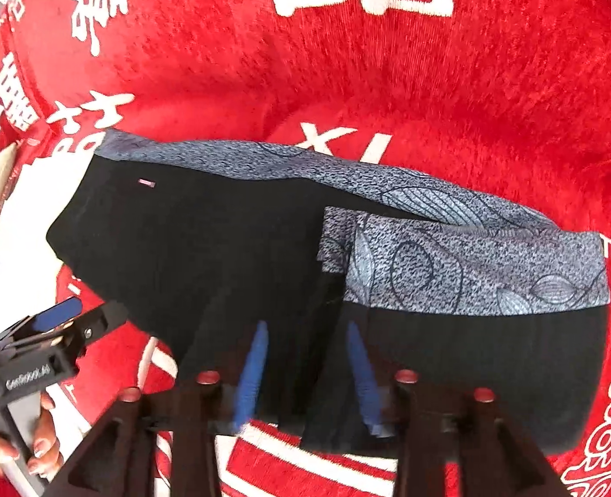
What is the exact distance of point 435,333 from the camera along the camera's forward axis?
0.137 m

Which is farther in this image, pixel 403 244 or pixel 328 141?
pixel 328 141

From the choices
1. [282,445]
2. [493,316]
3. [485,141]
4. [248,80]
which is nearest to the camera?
[493,316]

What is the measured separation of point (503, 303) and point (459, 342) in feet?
0.117

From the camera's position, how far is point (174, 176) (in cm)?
24.2

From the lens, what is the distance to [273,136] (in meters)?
0.278

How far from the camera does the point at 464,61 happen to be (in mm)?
138

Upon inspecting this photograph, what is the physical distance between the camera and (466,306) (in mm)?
133

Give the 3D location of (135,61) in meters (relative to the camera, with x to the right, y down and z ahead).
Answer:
(-0.222, -0.248, 0.237)

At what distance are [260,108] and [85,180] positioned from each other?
0.836ft

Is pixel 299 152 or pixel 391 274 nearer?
pixel 391 274

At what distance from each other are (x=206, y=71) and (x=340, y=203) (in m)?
0.225

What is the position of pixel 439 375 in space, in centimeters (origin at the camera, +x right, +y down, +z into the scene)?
(7.7, 7.2, 12.9)

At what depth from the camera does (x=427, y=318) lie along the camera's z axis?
14.0 centimetres

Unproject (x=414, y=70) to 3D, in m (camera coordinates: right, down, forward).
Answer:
(0.087, -0.144, 0.170)

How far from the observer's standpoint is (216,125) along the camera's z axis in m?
0.290

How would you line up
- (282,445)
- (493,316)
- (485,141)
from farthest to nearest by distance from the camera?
(485,141) → (282,445) → (493,316)

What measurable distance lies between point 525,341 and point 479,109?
0.186 m

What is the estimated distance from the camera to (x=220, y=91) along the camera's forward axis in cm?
27.3

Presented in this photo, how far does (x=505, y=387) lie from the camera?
115mm

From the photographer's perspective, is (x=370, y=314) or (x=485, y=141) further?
(x=485, y=141)

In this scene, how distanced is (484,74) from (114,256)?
0.377m

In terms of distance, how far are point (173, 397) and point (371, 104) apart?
26.9cm
